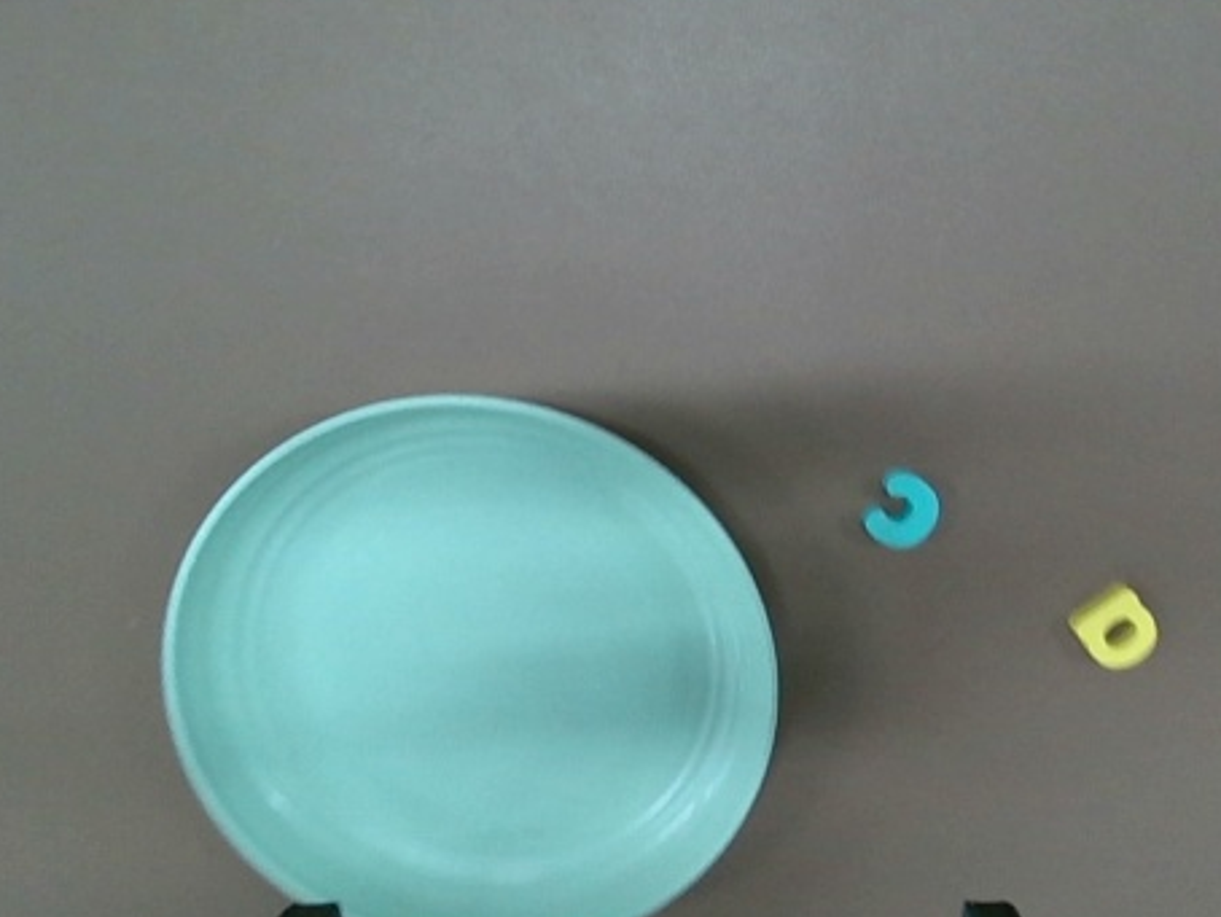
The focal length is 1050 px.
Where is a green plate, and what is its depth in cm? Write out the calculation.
Location: (474, 673)
Opposite edges: (194, 537), (745, 812)
Apparent size = sqrt((745 - 194)^2 + (812 - 537)^2) = 616 px
Actual size ≈ 19.7 cm
Distance = focal length * actual size / apparent size = 1050 * 19.7 / 616 = 33.6 cm
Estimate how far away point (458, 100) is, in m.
0.31
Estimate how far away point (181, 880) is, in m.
0.39
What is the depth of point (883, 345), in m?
0.34
